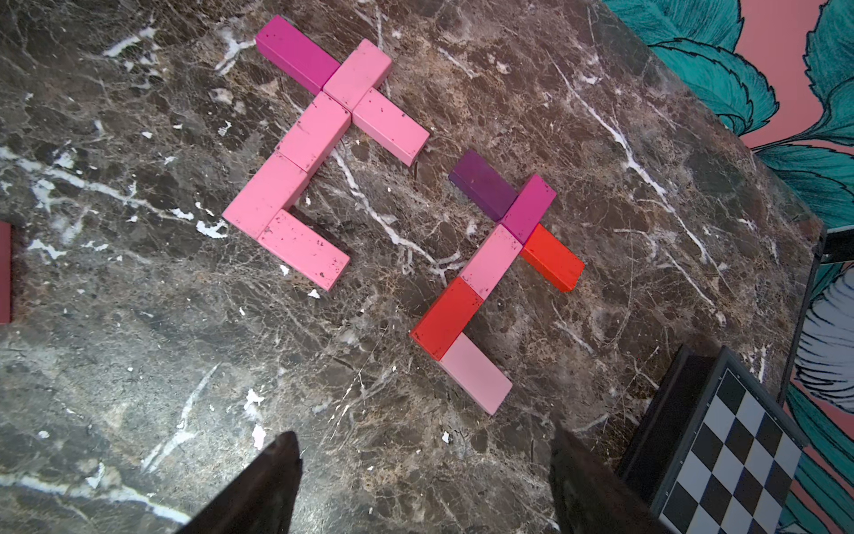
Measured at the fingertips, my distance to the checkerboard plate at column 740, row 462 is 349mm.
